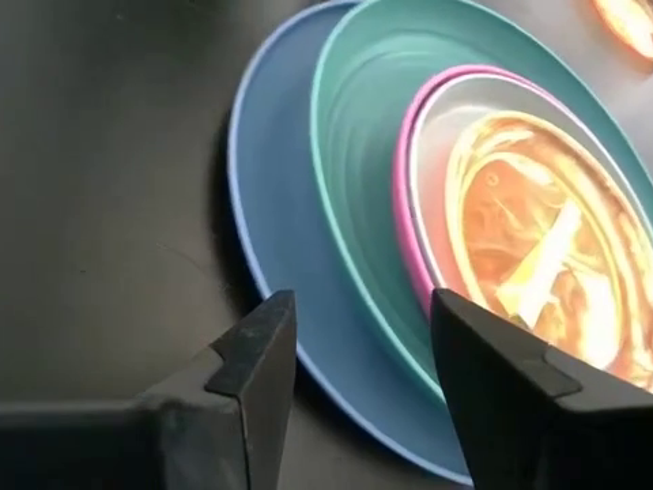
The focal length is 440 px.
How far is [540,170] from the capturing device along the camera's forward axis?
0.792 ft

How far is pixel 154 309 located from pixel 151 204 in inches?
1.67

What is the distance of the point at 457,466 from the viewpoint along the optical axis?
175 mm

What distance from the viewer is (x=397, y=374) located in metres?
0.175

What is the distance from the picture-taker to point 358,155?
0.203 m

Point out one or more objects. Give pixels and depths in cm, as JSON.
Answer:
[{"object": "translucent amber small plate", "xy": [551, 245], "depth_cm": 22.5}]

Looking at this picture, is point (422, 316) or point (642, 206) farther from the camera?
point (642, 206)

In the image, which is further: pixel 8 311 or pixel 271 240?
pixel 271 240

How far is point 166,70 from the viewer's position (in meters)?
0.199

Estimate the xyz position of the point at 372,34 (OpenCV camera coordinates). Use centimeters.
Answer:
(2.3, -10.8, 22.5)

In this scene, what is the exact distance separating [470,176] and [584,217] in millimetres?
83

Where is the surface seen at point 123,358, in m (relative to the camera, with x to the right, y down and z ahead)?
(-0.069, 0.039, 0.148)

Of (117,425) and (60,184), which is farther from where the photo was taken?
(60,184)

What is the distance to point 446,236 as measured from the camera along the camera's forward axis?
0.598 feet

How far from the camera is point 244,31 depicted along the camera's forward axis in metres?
0.229

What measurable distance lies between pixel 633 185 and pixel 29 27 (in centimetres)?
33.5

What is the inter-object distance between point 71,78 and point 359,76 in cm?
12.9

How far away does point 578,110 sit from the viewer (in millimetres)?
283
